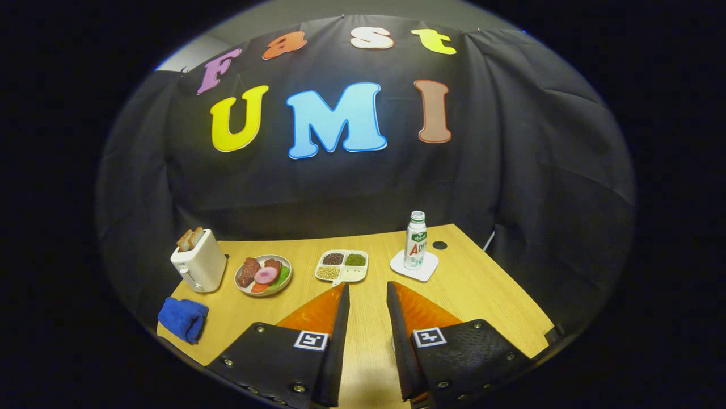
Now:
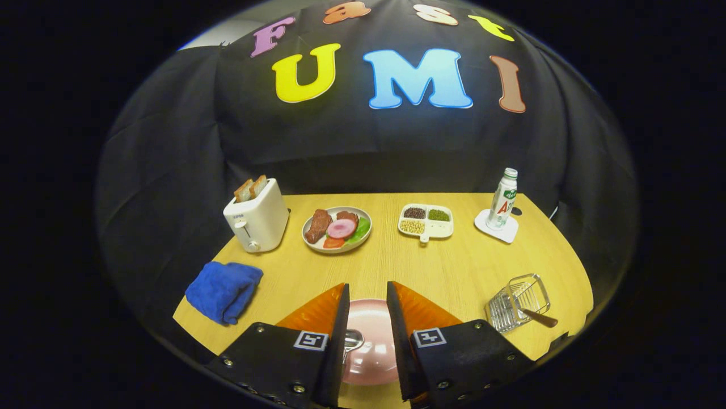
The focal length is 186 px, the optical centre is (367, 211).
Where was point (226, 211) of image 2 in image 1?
[172, 258]
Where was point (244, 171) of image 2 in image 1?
[189, 216]
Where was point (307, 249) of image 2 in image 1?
[240, 292]
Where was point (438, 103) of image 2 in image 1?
[351, 148]
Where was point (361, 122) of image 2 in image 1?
[282, 172]
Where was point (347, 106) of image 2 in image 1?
[271, 155]
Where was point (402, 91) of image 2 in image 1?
[319, 138]
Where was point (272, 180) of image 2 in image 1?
[207, 231]
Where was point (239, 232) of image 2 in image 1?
[185, 276]
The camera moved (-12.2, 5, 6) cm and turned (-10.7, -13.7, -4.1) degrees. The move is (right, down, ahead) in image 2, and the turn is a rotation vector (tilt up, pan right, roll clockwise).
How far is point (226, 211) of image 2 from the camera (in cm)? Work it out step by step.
Match in image 1: (172, 258)
Lens distortion: too large to triangulate
Estimated depth ≈ 36.5 cm
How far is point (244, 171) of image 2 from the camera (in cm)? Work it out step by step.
Match in image 1: (189, 216)
Lens distortion: too large to triangulate
Estimated depth ≈ 72.8 cm
